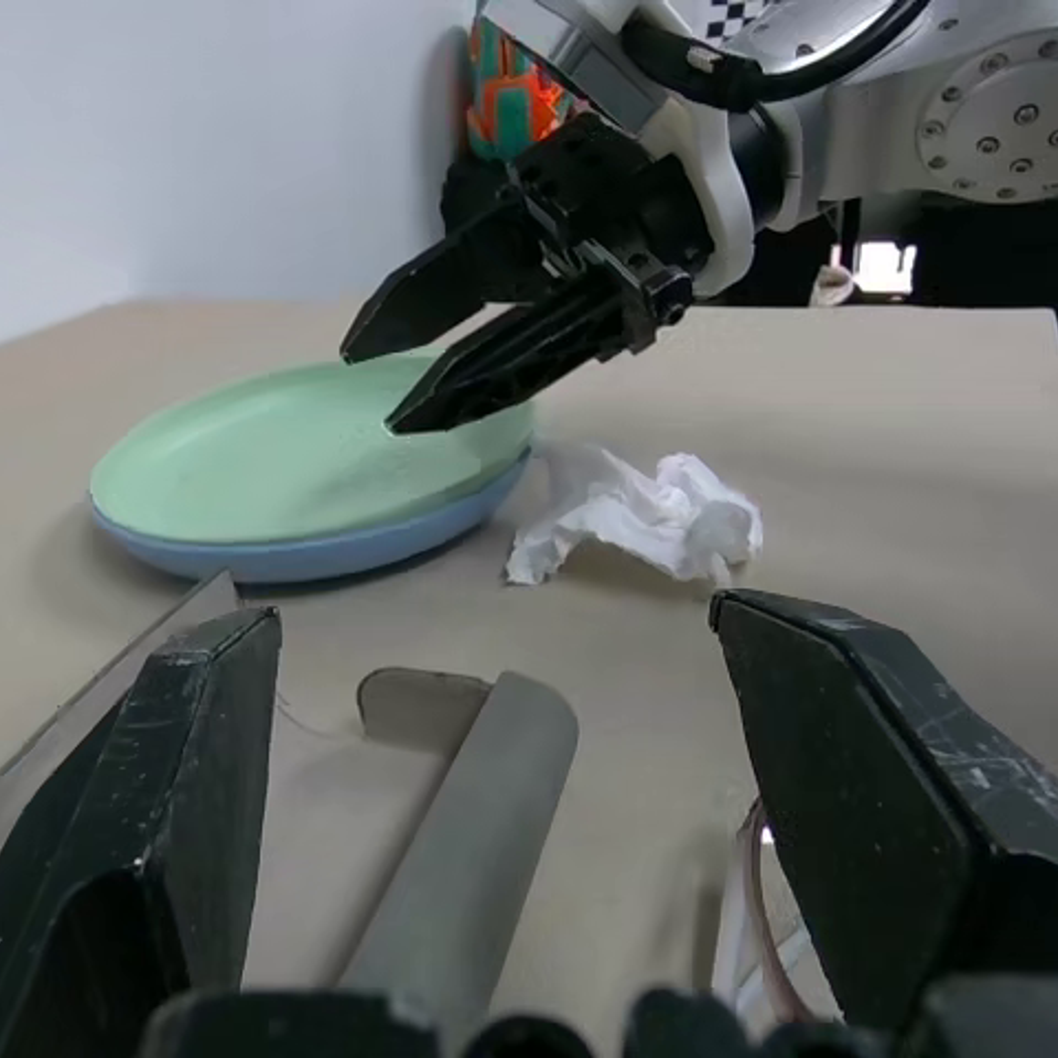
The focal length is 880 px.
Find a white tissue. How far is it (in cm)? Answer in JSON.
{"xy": [677, 519], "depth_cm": 29.7}
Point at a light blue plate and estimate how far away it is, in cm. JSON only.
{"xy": [369, 549], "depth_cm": 30.4}
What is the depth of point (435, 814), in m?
0.167
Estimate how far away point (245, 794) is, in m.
0.083
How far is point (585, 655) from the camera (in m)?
0.258
